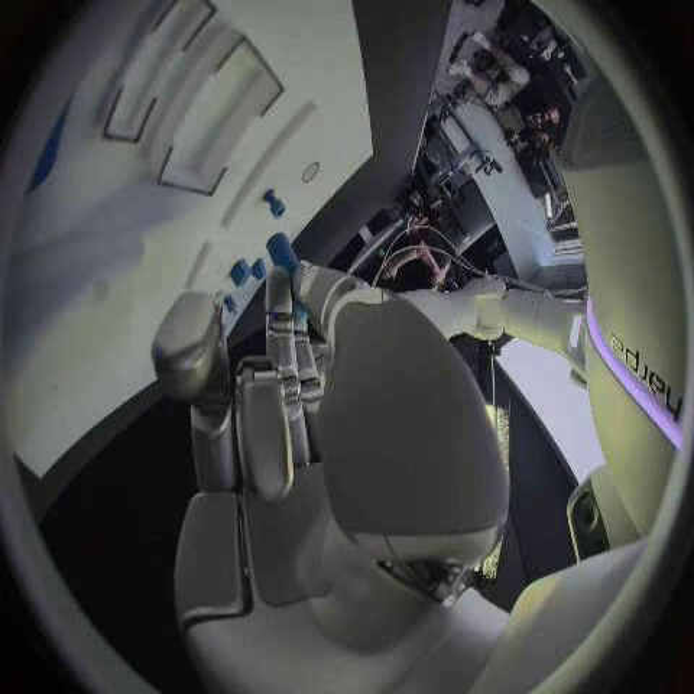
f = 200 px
<question>Is the surface at column 437, row 198 farther from the camera than the surface at column 386, row 152, or is it the other way around?</question>
<answer>The surface at column 437, row 198 is deeper.</answer>
<question>what depth is the surface at column 281, row 152 at</question>
<answer>That's 12.4 centimeters.</answer>
<question>How far does the surface at column 223, row 211 lie from the point of view of this shot?</question>
<answer>13.0 centimeters or so.</answer>
<question>how about the surface at column 408, row 140, is it farther than 60 centimeters from the camera</question>
<answer>No</answer>
<question>Give the depth of the surface at column 323, row 174 relative to the camera.</question>
<answer>Somewhere near 19.8 centimeters.</answer>
